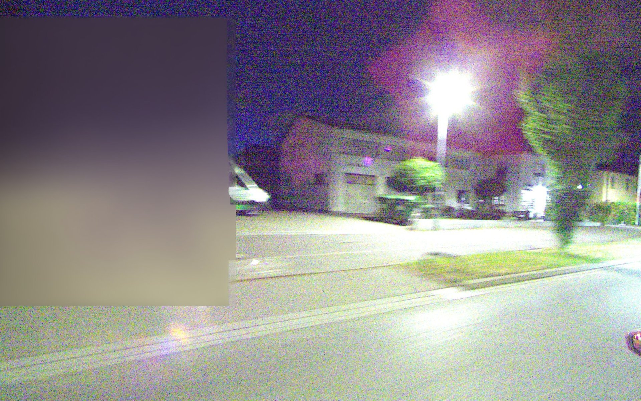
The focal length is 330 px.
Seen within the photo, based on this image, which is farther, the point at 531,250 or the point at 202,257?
the point at 531,250

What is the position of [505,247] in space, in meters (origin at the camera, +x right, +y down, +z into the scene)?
(5.71, 1.32, 10.26)

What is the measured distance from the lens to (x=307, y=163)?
27008 mm

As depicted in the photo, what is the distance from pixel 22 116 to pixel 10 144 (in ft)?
2.33

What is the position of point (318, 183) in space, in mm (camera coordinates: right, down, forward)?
(-303, -1412, 25249)

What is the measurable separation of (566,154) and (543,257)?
10.7ft

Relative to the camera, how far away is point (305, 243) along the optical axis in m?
9.41

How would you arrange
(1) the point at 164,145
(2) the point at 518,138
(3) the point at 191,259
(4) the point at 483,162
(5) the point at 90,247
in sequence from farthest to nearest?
1. (1) the point at 164,145
2. (4) the point at 483,162
3. (2) the point at 518,138
4. (5) the point at 90,247
5. (3) the point at 191,259

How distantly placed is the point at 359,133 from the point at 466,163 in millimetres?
12643

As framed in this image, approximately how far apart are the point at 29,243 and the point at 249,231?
214 inches

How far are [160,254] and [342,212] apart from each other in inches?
639

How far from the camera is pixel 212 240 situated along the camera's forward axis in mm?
8937

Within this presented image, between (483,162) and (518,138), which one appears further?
(483,162)

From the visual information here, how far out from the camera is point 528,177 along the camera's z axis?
97.6 feet

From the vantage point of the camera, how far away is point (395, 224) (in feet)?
52.1

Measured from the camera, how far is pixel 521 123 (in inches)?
412

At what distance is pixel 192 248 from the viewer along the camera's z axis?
25.7ft

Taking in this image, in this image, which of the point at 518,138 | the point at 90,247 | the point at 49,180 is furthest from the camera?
the point at 518,138

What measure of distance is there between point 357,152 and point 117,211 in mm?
17018

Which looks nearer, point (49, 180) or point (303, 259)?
point (303, 259)

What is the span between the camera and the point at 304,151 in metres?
27.7

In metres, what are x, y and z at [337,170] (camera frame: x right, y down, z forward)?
(1.08, -2.27, 24.04)

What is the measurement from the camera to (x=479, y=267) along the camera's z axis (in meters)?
6.84
